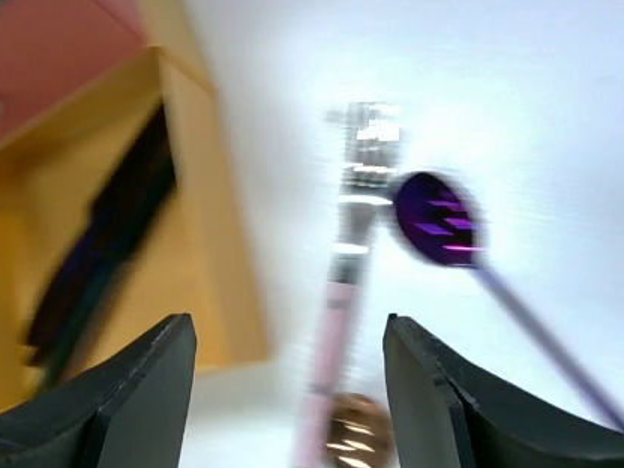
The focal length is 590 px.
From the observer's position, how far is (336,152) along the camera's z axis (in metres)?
0.348

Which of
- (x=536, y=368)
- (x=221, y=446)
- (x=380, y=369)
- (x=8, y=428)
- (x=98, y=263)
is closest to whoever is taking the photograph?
(x=8, y=428)

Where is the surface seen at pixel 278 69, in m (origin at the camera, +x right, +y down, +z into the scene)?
(-0.022, -0.103, 0.374)

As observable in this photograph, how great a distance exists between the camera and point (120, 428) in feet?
0.284

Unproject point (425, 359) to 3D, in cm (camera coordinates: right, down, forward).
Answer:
(2.1, 2.3, 10.8)

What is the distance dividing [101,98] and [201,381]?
190 mm

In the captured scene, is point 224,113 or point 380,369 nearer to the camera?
point 380,369

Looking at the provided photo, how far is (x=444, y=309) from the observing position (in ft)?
1.013

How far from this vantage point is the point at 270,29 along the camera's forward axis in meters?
0.382

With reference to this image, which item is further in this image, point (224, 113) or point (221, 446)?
point (224, 113)

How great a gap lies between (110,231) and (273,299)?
0.121 m

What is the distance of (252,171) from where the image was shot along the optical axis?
365 millimetres

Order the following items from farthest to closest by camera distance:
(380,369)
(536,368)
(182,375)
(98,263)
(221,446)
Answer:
(98,263) → (221,446) → (380,369) → (536,368) → (182,375)

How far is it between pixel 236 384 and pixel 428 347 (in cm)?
24.5

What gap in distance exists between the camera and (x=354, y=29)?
1.184 ft

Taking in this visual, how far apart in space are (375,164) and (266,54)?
0.108 meters

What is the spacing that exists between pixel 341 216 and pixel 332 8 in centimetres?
13.4

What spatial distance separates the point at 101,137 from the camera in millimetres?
410

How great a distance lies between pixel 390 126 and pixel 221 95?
0.384 ft

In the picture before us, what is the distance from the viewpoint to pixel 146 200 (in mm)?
374

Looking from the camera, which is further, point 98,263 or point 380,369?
point 98,263

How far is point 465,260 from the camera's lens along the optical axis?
301mm

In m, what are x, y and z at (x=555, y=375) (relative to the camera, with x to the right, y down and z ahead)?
(0.116, 0.068, 0.284)
